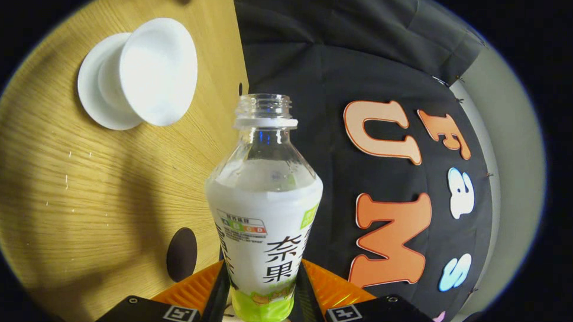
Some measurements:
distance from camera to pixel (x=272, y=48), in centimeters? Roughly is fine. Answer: 60 cm
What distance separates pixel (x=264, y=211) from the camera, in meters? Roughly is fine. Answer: 0.07 m
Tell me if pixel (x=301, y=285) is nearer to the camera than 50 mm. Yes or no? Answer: no
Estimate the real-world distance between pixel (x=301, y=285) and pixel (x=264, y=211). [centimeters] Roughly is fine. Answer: 8 cm
